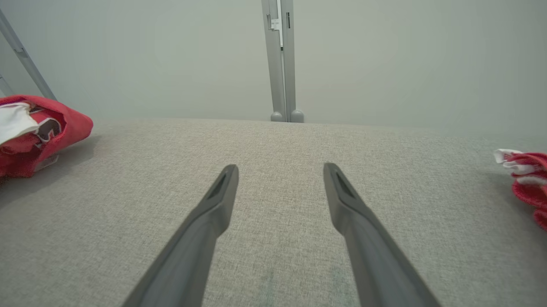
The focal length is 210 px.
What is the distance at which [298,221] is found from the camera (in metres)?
0.184

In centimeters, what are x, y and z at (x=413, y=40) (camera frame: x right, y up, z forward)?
(33.1, 26.8, 49.7)

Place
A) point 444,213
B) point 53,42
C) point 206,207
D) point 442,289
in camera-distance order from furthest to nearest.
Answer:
point 53,42
point 444,213
point 442,289
point 206,207

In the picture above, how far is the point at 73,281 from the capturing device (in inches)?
6.15

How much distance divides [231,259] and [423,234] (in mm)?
151

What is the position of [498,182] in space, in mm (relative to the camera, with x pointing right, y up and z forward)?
(223, -29, 203)

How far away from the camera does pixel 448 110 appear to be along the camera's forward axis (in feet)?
1.856

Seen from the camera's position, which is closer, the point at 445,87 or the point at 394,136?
the point at 394,136

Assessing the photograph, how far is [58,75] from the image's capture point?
810 millimetres

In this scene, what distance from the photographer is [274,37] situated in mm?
563

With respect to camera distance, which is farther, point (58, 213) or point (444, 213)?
point (58, 213)

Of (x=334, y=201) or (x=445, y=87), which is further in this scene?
(x=445, y=87)

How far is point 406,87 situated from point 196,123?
53.4 cm

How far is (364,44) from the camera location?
1.732 feet

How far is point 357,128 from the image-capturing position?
0.330 meters

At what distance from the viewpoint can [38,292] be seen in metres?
0.151

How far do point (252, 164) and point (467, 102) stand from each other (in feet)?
2.043

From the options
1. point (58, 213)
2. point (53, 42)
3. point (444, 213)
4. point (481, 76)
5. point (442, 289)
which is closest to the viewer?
point (442, 289)

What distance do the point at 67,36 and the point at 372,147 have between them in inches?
40.06

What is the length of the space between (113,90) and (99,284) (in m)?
0.856

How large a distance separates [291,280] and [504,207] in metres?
0.198

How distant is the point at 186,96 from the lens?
0.727m

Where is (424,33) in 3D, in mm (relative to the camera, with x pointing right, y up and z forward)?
(349, 279, 483)
